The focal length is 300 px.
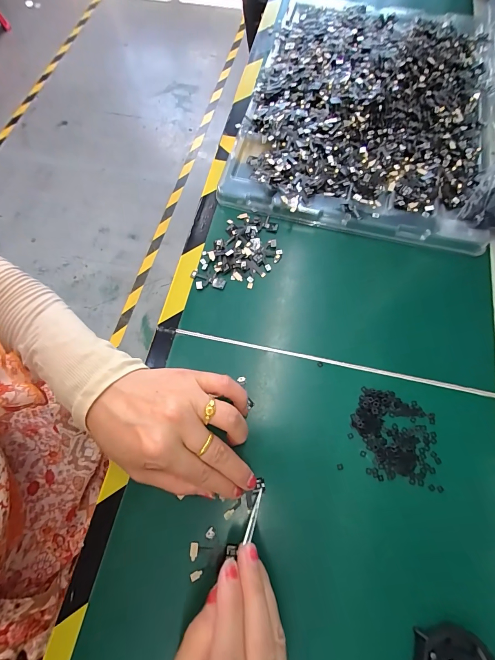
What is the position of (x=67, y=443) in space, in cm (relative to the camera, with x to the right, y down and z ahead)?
(-22.7, 14.3, 38.1)

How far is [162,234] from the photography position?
4.244 ft

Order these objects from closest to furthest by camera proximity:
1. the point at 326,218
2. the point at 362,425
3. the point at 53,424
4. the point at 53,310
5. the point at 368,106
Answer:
1. the point at 362,425
2. the point at 53,310
3. the point at 326,218
4. the point at 368,106
5. the point at 53,424

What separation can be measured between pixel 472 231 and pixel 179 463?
1.113ft

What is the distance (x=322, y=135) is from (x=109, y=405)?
1.134 ft

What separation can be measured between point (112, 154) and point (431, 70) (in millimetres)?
1502

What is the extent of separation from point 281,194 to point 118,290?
1.026m

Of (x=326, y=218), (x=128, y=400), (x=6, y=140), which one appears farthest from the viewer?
(x=6, y=140)

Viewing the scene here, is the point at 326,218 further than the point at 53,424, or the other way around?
the point at 53,424

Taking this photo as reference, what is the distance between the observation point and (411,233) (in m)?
0.296

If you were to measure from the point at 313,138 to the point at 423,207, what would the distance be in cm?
13.9

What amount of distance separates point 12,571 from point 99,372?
0.252m

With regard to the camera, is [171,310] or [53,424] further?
[53,424]

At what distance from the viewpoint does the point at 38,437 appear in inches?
13.94

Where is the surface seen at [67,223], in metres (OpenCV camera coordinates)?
(-0.788, -0.467, 1.318)

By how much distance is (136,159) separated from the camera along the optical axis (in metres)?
1.435

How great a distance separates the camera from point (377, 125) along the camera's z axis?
1.127ft

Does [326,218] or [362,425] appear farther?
[326,218]

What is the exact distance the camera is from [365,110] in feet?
1.131

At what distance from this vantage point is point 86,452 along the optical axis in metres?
0.397

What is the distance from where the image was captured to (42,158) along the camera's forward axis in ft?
4.888

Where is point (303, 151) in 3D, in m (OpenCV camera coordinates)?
(0.061, -0.195, 0.327)

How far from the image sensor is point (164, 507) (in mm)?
230
